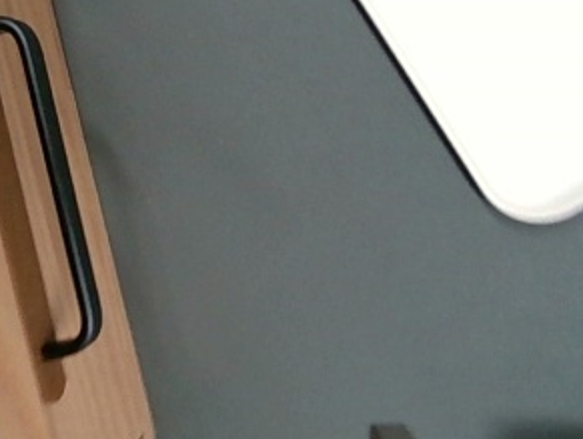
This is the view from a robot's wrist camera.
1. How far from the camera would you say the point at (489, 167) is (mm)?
About 467 millimeters from the camera.
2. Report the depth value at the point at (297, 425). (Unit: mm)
About 503 millimeters.
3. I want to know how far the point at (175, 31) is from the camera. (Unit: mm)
Depth: 473 millimeters.
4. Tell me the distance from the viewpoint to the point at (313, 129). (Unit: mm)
It's 474 millimeters away.
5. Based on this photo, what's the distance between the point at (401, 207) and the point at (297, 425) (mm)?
Around 154 millimeters.
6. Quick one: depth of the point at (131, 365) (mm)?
The depth is 491 millimeters.
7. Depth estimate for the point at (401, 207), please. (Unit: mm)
476 millimeters from the camera.
